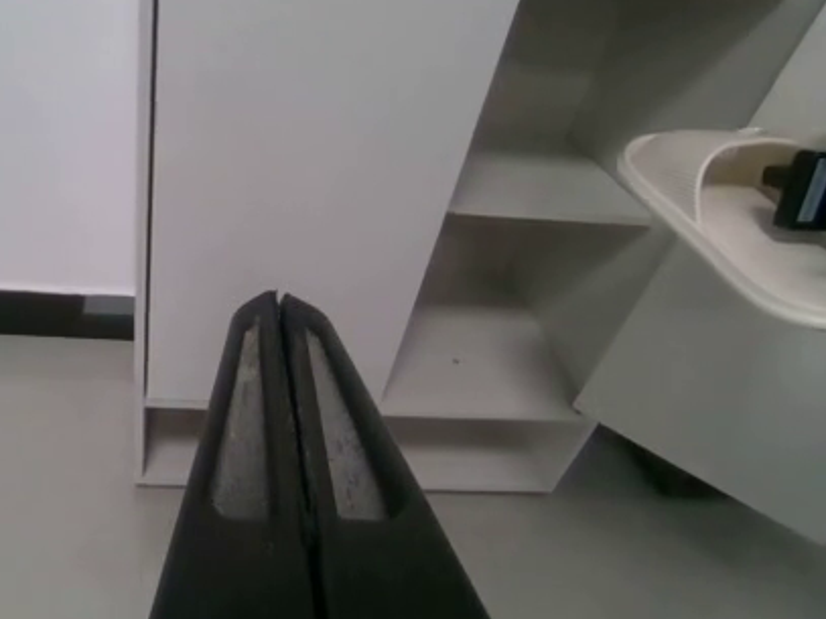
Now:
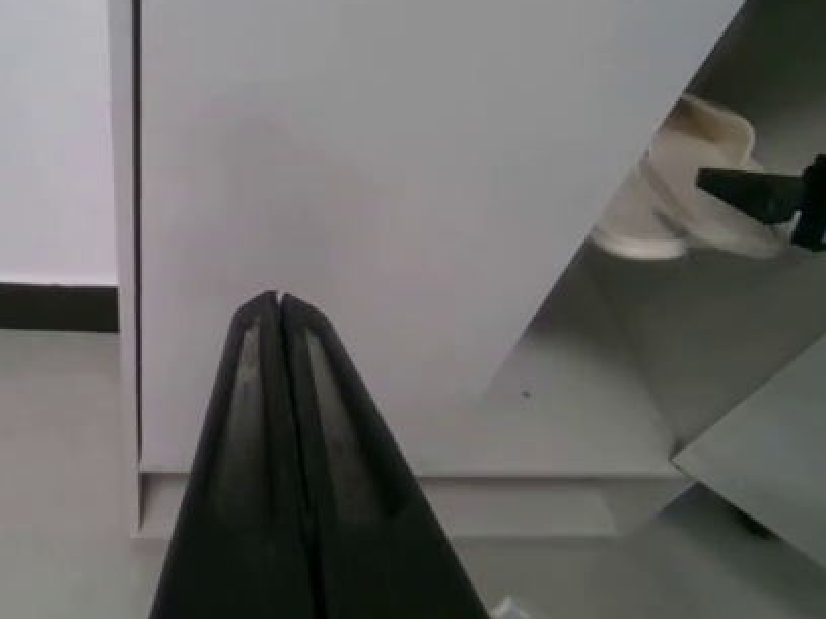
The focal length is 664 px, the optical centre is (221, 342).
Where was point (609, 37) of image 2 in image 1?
[444, 55]
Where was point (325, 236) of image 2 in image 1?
[285, 190]
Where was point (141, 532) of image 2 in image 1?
[144, 478]
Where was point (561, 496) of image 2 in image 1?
[494, 456]
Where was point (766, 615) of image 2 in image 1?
[666, 547]
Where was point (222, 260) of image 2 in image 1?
[217, 209]
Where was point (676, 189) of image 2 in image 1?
[531, 180]
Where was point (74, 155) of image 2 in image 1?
[99, 183]
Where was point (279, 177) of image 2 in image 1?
[253, 146]
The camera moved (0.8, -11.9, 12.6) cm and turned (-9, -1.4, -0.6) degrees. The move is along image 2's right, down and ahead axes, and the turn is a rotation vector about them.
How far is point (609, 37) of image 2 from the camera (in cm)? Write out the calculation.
Match in image 1: (444, 55)
Lens distortion: small
With the camera's turn undone = (444, 55) rotated by (9, 1.4, 0.6) degrees = (486, -80)
Parallax in x = 486 − 609 = -123 px
Pixels from centre = 486 − 221 = 265 px
Depth = (focal length × move right − pixels from centre × move ahead) ÷ parallax = (664 × 0.8 − 265 × 12.6) ÷ (-123) = (531.2 − 3339) ÷ (-123) = -2807.8 ÷ (-123) = 22.8 cm
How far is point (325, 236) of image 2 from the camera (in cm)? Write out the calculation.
Match in image 1: (285, 190)
Lens distortion: small
With the camera's turn undone = (285, 190) rotated by (9, 1.4, 0.6) degrees = (307, 75)
Parallax in y = 75 − 236 = -161 px
Pixels from centre = 75 − 342 = -267 px
Depth = (focal length × move down − pixels from centre × move ahead) ÷ parallax = (664 × (-11.9) − (-267) × 12.6) ÷ (-161) = (-7901.6 − (-3364.2)) ÷ (-161) = -4537.4 ÷ (-161) = 28.2 cm
